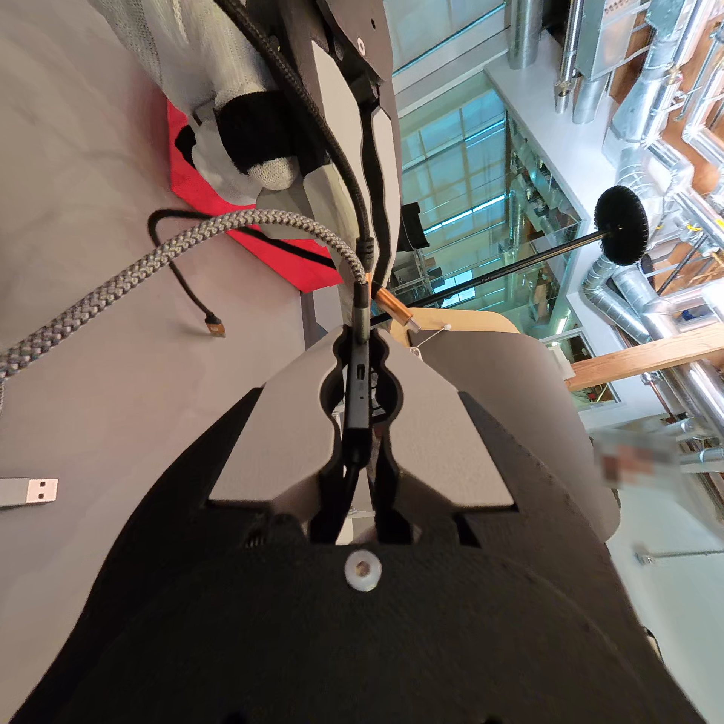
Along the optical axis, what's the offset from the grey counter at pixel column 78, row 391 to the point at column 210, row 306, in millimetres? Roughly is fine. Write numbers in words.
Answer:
one hundred thirty-three millimetres
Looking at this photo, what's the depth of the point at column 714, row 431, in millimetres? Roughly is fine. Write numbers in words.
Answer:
two thousand two hundred twenty-eight millimetres
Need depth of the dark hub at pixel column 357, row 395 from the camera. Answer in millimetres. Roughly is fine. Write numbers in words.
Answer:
ninety-nine millimetres
